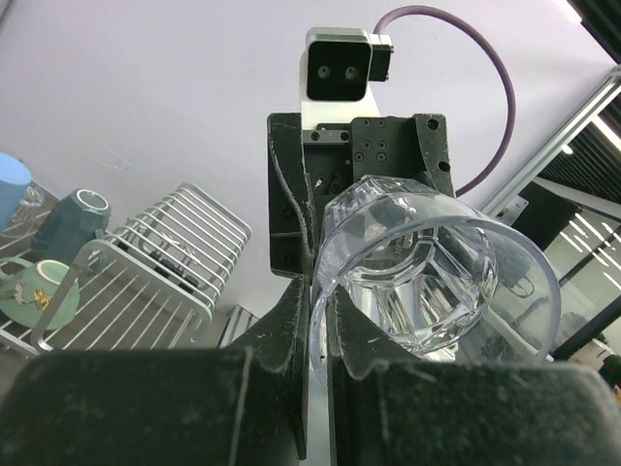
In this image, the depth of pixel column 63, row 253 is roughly 22.7 in.
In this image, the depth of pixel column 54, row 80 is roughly 29.9 in.
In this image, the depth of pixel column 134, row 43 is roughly 29.1 in.
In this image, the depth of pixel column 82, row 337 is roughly 22.1 in.
